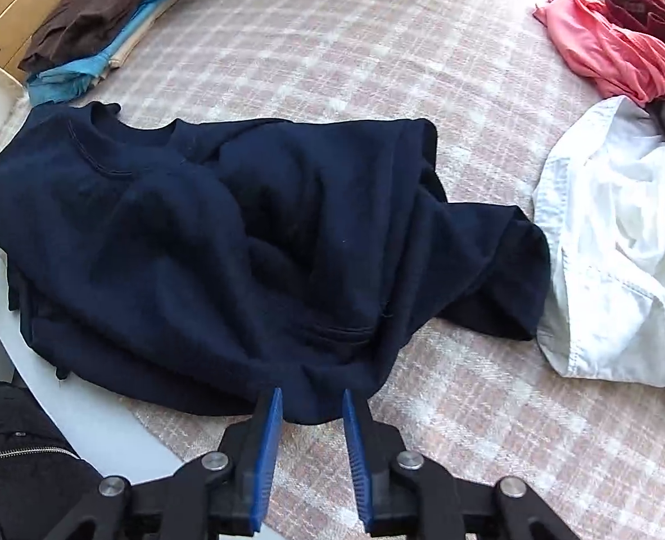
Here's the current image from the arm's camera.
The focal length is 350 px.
Question: Order the spot at (108,278) and the spot at (486,171) by distance to the camera: which is closest?
Answer: spot at (108,278)

Question: Order the spot at (331,527) and the spot at (62,308) by distance to the camera: which is closest?
Answer: spot at (331,527)

Question: Would you say the spot at (339,207) sits under 20 inches away from the camera?
Answer: Yes.

